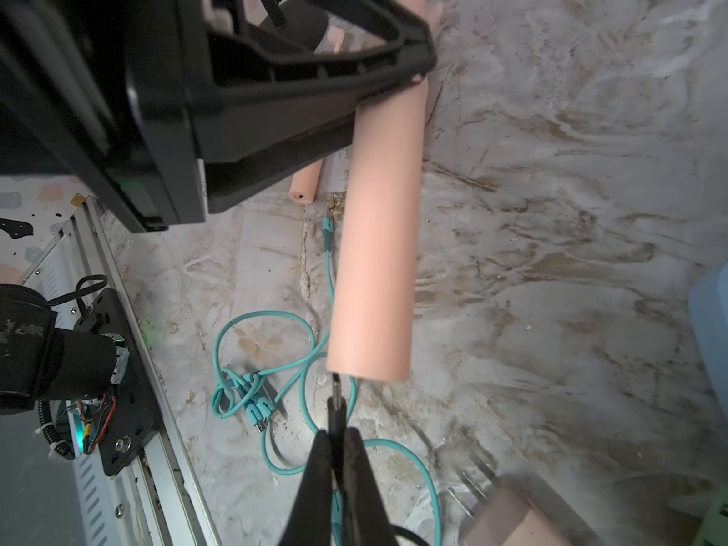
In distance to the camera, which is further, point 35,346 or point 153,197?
point 35,346

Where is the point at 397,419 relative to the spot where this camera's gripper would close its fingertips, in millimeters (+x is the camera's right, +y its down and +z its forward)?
(30, 44, 119)

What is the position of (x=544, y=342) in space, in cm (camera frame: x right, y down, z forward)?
(11.2, 4.1, 20.2)

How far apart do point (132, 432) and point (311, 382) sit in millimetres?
190

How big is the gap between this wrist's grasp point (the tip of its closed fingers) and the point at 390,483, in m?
0.136

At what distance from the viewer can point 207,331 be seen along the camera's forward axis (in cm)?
29.5

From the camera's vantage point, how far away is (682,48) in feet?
0.768

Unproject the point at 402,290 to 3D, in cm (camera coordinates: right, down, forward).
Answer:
(1.1, 0.5, 9.1)

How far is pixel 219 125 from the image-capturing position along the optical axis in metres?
0.060

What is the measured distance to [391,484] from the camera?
0.203 meters

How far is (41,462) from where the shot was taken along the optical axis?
31.2 cm

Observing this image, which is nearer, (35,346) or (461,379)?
(461,379)

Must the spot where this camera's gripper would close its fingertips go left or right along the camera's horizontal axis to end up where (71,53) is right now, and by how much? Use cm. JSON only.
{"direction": "left", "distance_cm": 3.8}

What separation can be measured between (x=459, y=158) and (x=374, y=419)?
0.671ft

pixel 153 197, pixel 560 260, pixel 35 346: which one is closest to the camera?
pixel 153 197

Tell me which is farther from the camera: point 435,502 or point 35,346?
point 35,346

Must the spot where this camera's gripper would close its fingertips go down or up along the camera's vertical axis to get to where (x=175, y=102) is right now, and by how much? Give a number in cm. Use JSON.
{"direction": "up", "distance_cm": 7.9}

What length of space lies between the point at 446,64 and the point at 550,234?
18.8 cm

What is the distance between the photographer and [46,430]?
0.312 metres

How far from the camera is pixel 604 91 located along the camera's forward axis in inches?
9.52

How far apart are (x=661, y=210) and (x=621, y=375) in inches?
3.94

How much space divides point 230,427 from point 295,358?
0.261 feet

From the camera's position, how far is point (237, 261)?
1.021 ft

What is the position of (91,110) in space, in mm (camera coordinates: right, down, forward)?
(-51, -28, 53)

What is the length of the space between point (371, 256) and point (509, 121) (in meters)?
0.233

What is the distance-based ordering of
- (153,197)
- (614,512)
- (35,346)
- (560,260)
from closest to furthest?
(153,197), (614,512), (560,260), (35,346)

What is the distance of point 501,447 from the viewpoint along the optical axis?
7.53 inches
